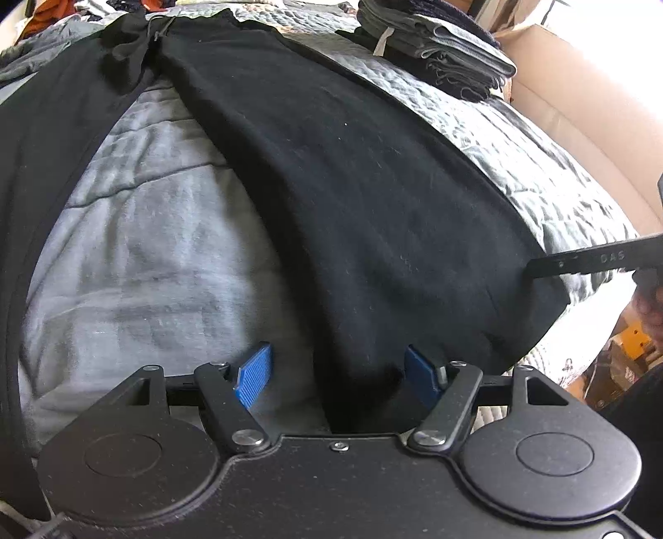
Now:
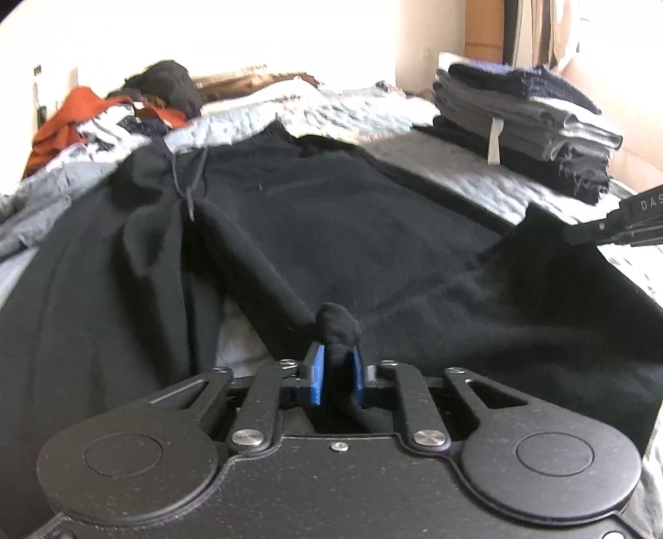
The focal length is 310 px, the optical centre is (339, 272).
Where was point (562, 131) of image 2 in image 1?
[432, 38]
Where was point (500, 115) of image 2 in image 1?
[392, 24]
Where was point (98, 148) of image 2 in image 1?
[89, 19]
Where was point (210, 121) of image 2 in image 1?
[181, 9]
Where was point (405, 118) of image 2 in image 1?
[337, 26]
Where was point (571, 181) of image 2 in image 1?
[433, 73]
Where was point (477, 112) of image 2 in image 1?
[380, 23]
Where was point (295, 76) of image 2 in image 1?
out of view
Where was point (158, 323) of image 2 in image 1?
[125, 73]
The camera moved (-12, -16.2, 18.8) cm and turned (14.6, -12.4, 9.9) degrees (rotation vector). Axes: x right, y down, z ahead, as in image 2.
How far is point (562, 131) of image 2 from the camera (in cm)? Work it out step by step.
Match in image 1: (432, 38)
Lens distortion: too large to triangulate
Estimated depth ≈ 34.7 cm
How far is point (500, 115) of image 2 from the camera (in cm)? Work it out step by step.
Match in image 1: (392, 24)
Lens distortion: too large to triangulate
Estimated depth ≈ 42.1 cm
